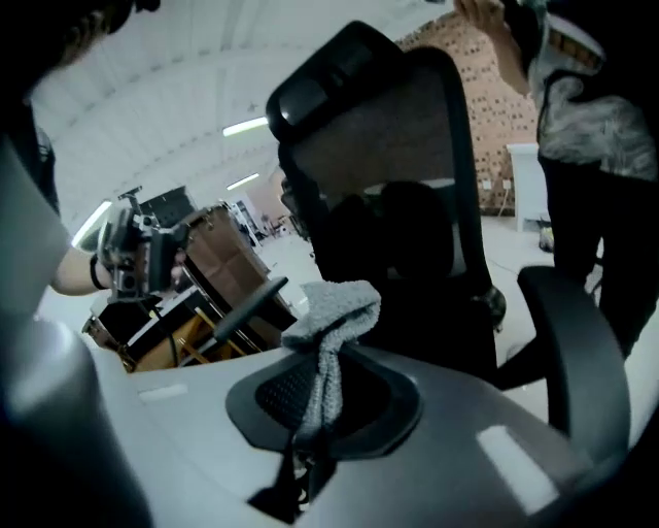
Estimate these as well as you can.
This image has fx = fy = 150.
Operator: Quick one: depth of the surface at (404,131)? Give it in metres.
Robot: 0.226 metres
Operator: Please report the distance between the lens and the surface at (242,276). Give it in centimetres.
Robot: 79.3 centimetres
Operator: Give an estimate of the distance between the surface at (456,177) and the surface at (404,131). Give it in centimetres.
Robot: 13.1 centimetres
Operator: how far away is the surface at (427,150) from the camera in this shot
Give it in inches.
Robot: 8.8 inches
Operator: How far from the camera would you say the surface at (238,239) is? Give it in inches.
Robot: 30.2 inches
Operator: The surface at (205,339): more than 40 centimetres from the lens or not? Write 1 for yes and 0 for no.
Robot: 1
